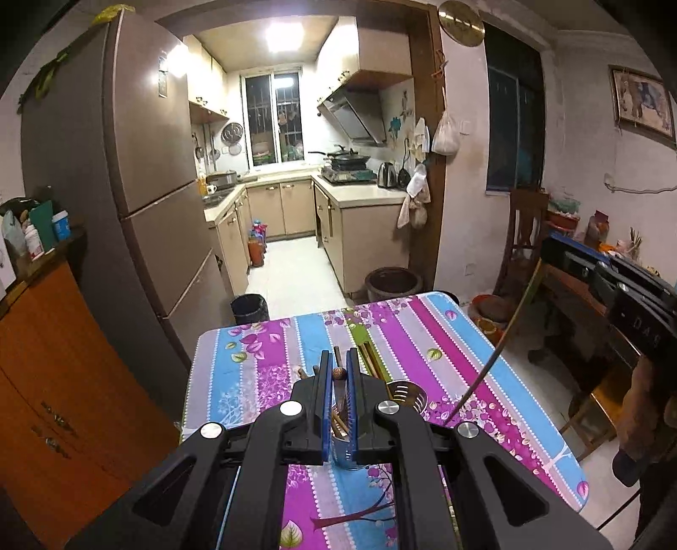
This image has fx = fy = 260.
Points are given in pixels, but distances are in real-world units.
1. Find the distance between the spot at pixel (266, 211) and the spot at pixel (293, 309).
Around 153.2 cm, point to point.
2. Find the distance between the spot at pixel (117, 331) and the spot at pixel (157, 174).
Around 58.2 cm, point to point.
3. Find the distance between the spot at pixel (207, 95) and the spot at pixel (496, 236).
Around 267.2 cm, point to point.
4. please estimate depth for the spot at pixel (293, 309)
201.5 cm or so.
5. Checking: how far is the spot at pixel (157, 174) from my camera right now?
Approximately 65.2 cm.
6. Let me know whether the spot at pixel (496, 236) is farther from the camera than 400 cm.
No
